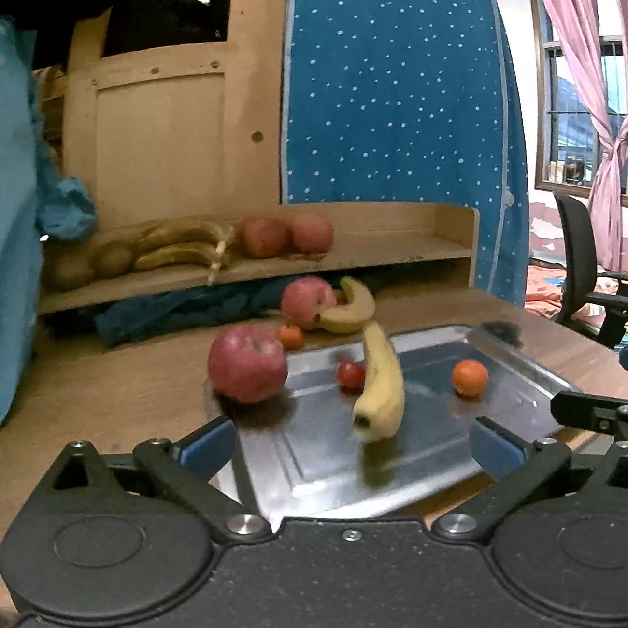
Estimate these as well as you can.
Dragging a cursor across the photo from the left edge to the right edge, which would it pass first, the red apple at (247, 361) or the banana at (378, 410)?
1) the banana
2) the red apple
2) the red apple
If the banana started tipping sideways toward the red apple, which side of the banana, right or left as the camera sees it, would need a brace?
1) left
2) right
1) left
